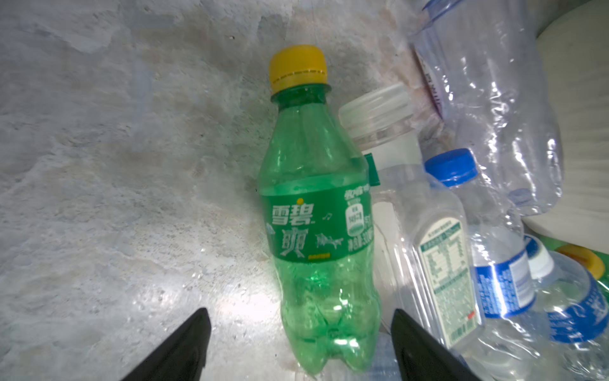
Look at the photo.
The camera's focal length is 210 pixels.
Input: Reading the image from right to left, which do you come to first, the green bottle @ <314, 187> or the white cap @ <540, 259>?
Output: The white cap
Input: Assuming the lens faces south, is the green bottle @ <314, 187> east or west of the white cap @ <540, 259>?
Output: East
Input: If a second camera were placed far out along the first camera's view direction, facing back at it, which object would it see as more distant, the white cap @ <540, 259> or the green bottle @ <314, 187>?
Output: The green bottle
